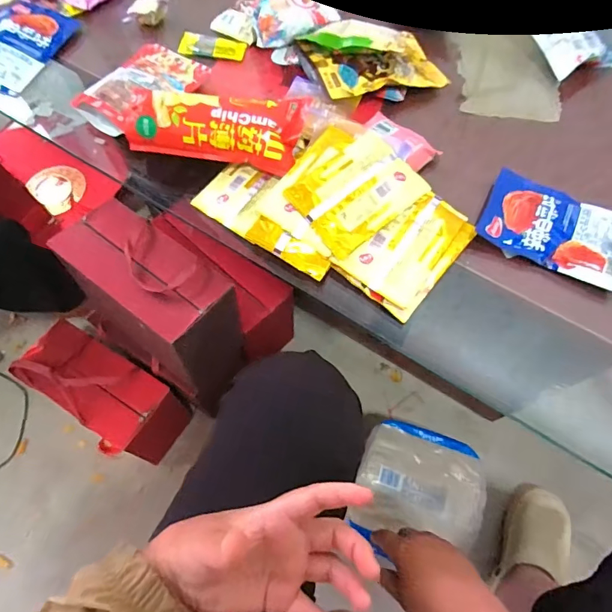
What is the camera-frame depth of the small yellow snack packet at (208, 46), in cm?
66.0
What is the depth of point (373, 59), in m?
0.565
